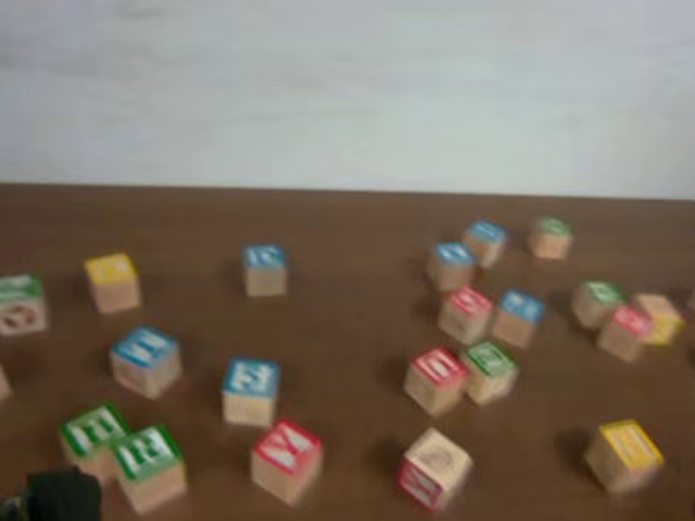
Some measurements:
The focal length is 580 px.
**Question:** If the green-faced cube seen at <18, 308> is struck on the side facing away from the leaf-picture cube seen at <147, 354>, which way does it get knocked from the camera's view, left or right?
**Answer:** Right.

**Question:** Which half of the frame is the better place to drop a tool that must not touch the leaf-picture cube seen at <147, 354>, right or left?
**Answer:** Right.

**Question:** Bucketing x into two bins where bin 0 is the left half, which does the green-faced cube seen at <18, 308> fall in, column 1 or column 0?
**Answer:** Column 0.

